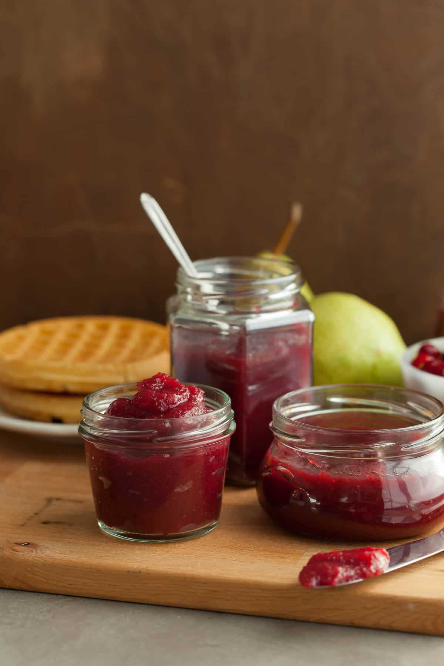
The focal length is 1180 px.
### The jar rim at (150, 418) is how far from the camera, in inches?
21.1in

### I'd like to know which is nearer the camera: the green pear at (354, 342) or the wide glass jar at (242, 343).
The wide glass jar

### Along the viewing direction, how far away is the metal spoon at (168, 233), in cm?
60.7cm

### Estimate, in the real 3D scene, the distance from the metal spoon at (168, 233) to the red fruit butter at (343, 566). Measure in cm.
20.0cm

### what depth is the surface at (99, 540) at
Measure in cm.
54.9cm

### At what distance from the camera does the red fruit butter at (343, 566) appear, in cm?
50.3cm

